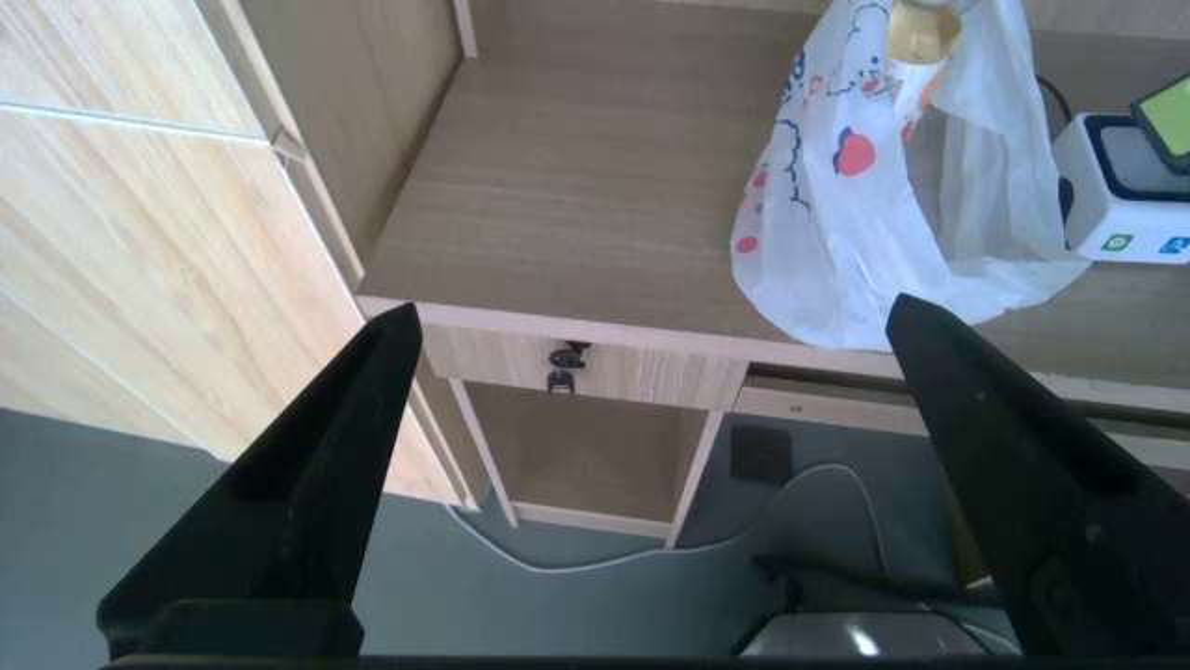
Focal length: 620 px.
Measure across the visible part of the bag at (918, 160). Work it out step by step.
Physical span ≈ 24.7 cm
Endpoints: (740, 205), (1045, 128)
Span in pixels = √((1045 - 740)² + (205 - 128)²) = 315 px
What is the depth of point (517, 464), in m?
1.040
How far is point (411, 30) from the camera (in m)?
0.572
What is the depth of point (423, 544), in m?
1.119
